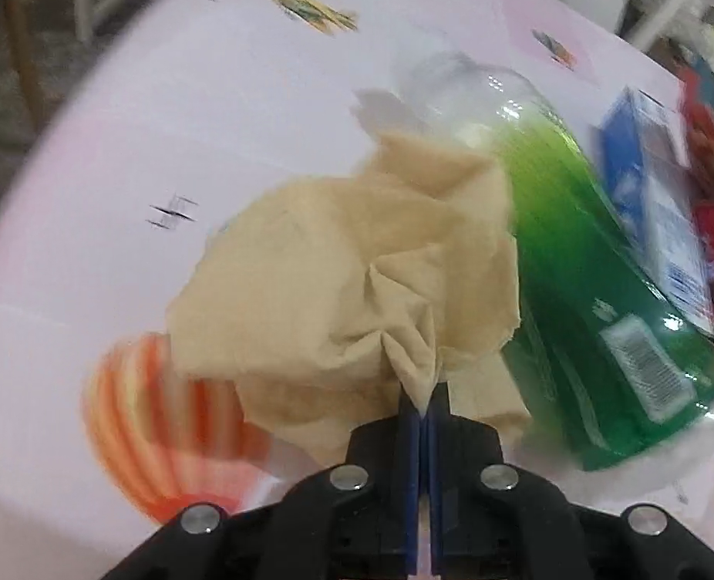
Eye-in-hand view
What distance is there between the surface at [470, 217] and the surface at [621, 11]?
67.9 in

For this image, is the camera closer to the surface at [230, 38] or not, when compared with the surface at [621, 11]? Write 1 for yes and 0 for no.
1

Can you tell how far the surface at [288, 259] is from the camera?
4.1 in

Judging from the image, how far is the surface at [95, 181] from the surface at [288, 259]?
4.9 in

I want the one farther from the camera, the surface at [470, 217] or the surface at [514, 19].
the surface at [514, 19]

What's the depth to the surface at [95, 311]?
6.0 in

